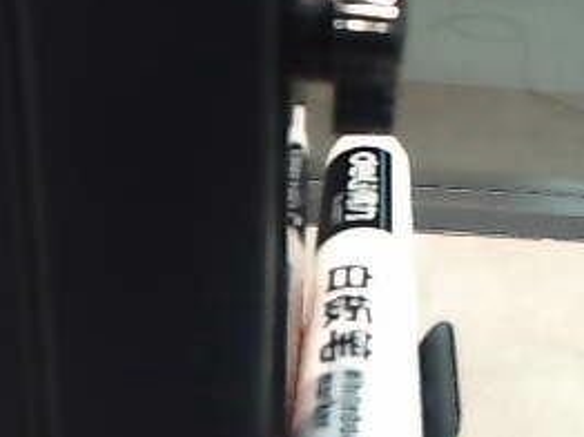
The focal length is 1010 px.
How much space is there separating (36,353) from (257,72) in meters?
0.038

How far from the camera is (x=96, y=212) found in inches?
3.66

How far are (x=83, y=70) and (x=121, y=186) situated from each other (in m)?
0.011

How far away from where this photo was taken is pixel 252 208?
0.091m

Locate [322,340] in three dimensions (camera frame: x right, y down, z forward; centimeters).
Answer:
(0.4, 1.4, 12.3)

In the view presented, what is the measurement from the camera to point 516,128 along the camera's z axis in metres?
1.724

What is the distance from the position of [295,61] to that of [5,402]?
0.045 metres

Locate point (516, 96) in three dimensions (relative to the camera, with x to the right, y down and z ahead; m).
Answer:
(0.379, -0.205, 1.692)

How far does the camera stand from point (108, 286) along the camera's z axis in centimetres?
9.8

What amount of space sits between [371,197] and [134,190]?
5.8 centimetres

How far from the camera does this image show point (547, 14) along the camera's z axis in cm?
160.5

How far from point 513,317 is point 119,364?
1515 millimetres

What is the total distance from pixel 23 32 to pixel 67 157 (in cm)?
1.1

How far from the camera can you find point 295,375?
12.2 centimetres

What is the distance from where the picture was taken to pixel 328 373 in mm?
120

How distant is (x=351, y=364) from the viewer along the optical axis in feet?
0.394

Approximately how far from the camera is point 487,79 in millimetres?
1681

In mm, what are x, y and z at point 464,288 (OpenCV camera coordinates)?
(277, 115, 1636)
